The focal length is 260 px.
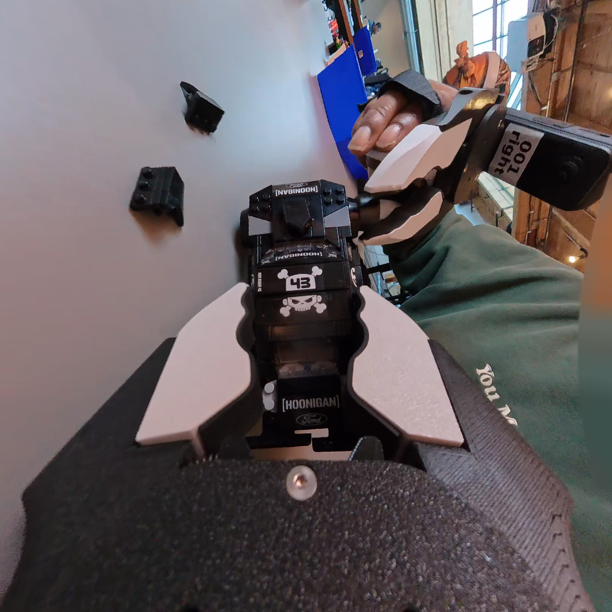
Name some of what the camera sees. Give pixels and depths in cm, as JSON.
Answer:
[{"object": "black lego car", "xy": [300, 265], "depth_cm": 13.4}, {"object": "green sleeve", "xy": [490, 298], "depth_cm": 36.1}, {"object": "pale desk", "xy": [83, 132], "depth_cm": 10.3}]

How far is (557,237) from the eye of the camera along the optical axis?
4.507 meters

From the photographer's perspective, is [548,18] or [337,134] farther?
[548,18]

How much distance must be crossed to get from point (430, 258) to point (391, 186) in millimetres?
331

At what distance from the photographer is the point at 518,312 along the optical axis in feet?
1.059

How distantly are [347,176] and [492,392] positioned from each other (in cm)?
63.2

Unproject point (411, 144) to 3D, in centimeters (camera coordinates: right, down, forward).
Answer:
(6.3, -9.6, 15.3)

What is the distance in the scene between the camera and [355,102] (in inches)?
24.46

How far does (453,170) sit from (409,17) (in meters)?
7.082

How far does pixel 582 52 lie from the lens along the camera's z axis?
338.9 centimetres

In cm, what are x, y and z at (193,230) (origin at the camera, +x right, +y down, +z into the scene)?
(-6.4, -4.3, 14.6)

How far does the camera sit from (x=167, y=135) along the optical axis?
0.143m

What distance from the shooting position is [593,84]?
3.377 metres

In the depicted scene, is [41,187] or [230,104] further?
[230,104]

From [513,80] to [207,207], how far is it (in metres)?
7.113

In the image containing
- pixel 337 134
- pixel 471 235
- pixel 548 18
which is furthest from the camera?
pixel 548 18

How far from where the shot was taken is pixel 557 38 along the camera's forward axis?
352.7 cm

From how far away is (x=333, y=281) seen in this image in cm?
12.9
